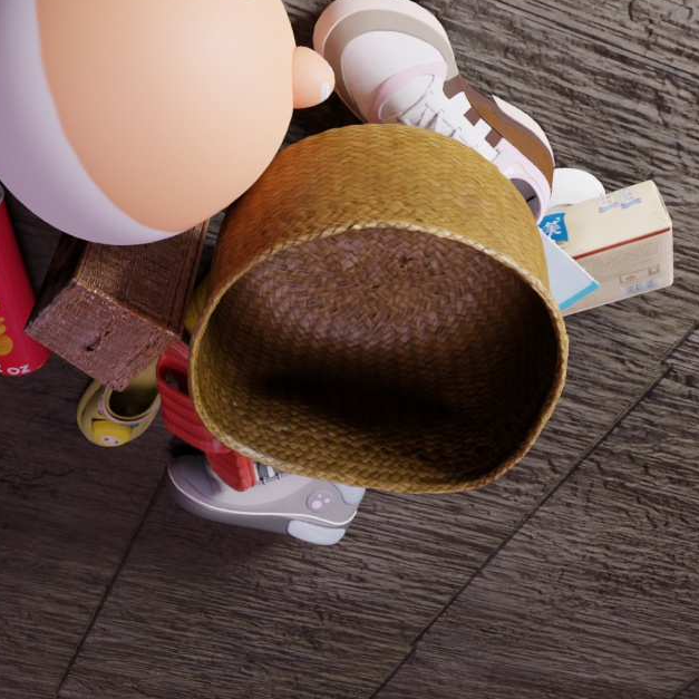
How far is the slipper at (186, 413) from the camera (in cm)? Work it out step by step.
Edge pixels: (163, 353), (242, 491)
Actual size parallel to the image plane ≈ 18.0 cm
Apparent size = √((242 − 163)² + (491 − 353)²) = 159 px
Focal length ≈ 1020 px
Depth = focal length × actual size / apparent size = 1020 × 18.0 / 159 = 115.5 cm
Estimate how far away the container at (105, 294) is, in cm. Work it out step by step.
Edge pixels: (26, 331), (207, 222)
Actual size parallel to the image plane ≈ 20.6 cm
Apparent size = √((207 − 26)² + (331 − 222)²) = 211 px
Depth = focal length × actual size / apparent size = 1020 × 20.6 / 211 = 99.6 cm
